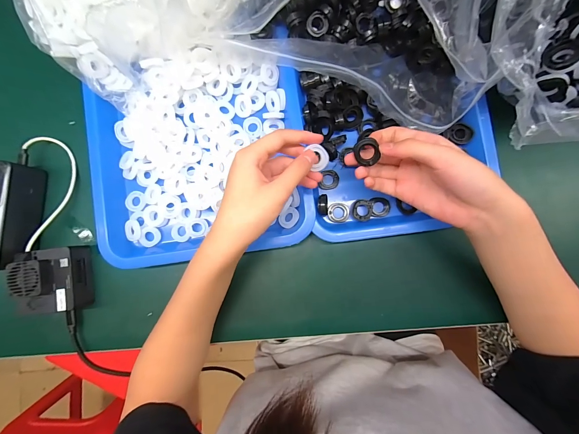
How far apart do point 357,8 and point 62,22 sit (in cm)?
34.4

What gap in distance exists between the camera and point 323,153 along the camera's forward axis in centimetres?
26.9

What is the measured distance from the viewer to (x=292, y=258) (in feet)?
1.103

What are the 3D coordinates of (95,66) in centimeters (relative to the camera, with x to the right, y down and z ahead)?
(-23.6, -18.4, 32.6)

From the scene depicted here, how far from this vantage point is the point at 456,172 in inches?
8.78

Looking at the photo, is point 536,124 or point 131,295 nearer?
point 536,124

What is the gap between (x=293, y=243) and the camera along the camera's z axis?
1.013 feet

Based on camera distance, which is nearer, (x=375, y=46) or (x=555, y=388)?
(x=555, y=388)

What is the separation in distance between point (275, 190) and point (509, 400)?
1.093ft

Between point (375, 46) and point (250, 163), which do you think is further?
point (375, 46)

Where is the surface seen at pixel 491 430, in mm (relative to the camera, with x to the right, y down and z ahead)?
(194, 205, 257)

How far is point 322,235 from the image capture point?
0.309m

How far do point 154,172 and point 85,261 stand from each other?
0.146 meters

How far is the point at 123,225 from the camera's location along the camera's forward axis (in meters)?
0.341

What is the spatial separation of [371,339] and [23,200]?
55.5cm

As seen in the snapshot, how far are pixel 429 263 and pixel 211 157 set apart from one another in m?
0.305

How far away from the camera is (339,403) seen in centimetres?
30.2

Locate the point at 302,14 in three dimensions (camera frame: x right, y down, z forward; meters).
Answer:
(0.015, -0.229, 0.302)

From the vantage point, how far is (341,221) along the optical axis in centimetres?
33.1

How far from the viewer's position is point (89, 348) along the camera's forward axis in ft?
1.124

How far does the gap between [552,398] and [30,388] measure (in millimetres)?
1635
